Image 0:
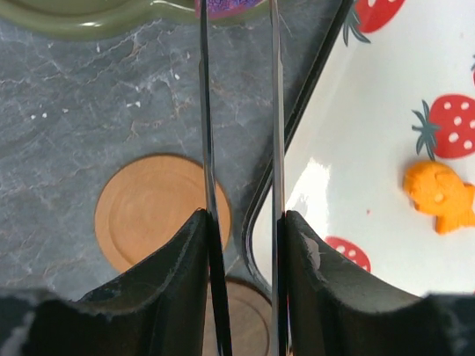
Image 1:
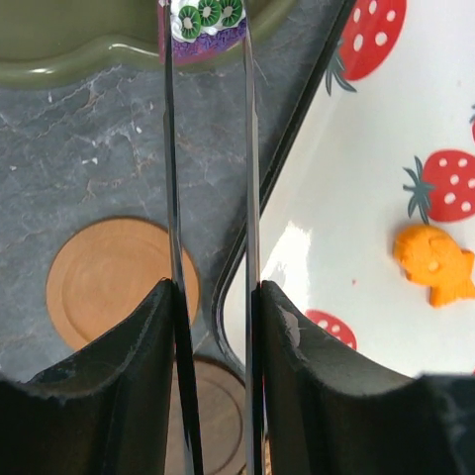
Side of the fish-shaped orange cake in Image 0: right.
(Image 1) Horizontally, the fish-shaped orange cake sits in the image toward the right.
